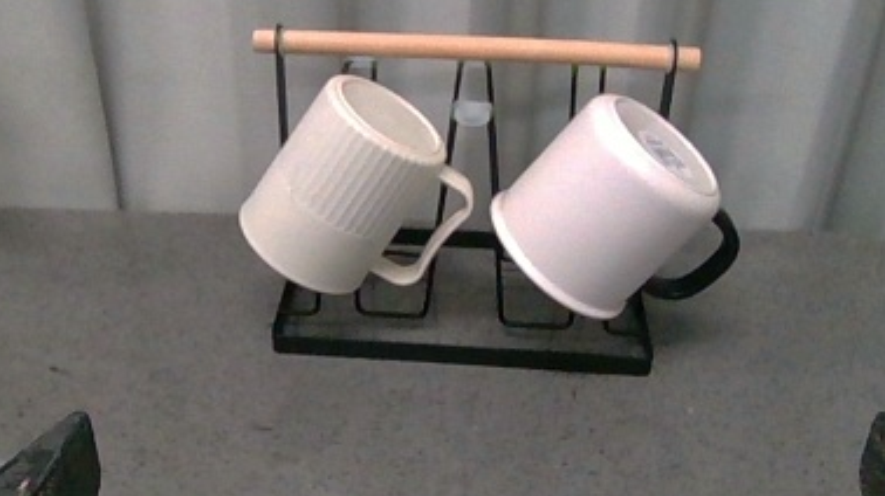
Give the along-axis distance from the fingertip plane to the cup at <361, 160>.
a) 0.641 m b) 0.350 m
Answer: b)
How far is the cup at <361, 160> displaced sideways from the gripper fingers?
a) left 0.021 m b) right 0.021 m
Answer: a)
State the distance between the gripper fingertips and the smooth white mug at <621, 188>.
a) 0.588 m b) 0.372 m
Answer: b)
